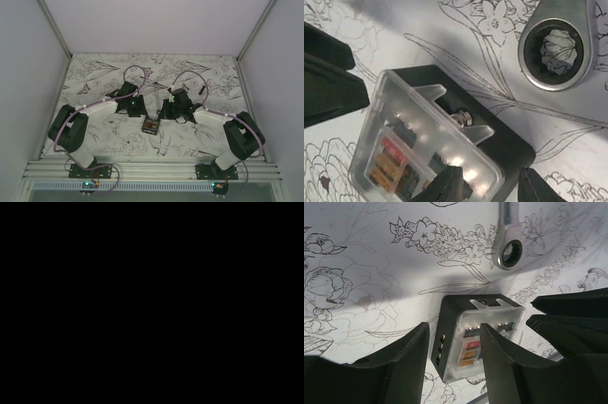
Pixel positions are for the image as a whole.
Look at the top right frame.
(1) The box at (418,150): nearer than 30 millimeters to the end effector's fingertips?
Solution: No
